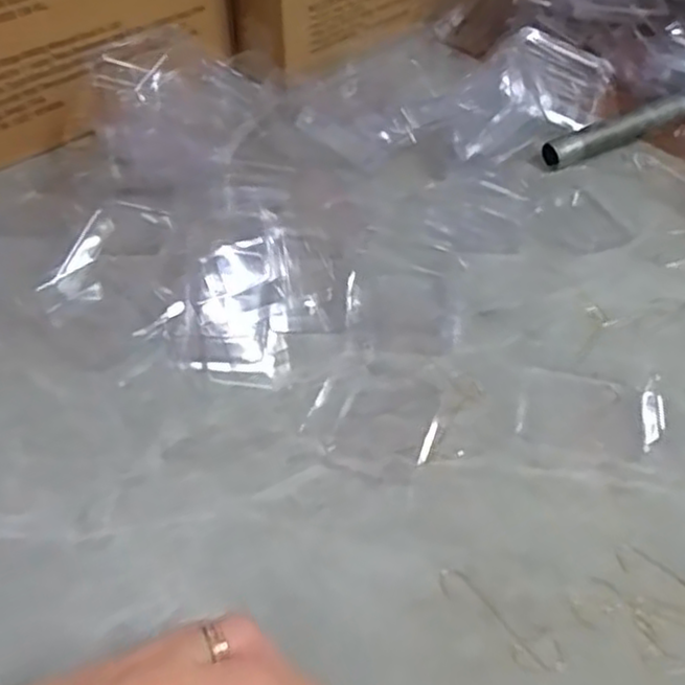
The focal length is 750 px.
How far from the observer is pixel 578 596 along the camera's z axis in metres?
0.389

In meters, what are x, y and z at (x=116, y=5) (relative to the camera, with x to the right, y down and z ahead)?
(-0.191, -0.284, 0.598)

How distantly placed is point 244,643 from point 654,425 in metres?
0.272

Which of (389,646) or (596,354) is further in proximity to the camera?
(596,354)

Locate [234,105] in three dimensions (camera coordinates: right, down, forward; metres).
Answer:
(-0.096, -0.213, 0.647)

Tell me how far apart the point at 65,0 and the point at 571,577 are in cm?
54.1

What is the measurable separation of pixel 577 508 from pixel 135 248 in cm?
33.9

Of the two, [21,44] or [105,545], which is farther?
[21,44]

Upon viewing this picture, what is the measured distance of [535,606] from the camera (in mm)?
386

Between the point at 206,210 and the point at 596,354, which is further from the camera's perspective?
the point at 206,210

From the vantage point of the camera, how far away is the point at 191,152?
1.930 feet

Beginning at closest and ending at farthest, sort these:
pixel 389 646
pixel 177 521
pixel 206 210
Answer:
1. pixel 389 646
2. pixel 177 521
3. pixel 206 210

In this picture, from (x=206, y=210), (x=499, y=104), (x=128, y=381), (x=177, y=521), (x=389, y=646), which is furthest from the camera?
(x=499, y=104)

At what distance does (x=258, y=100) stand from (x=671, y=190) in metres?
0.364

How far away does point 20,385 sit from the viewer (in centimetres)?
46.9

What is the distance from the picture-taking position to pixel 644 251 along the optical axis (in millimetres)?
555

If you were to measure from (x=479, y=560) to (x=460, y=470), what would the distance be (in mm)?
53

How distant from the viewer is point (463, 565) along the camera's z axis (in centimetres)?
39.8

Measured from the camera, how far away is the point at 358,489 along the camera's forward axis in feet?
1.390

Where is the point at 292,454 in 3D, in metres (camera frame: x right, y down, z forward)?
(-0.027, 0.059, 0.437)

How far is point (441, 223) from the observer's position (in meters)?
0.558

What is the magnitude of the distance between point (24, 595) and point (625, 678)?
0.279 meters

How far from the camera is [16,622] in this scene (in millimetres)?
380
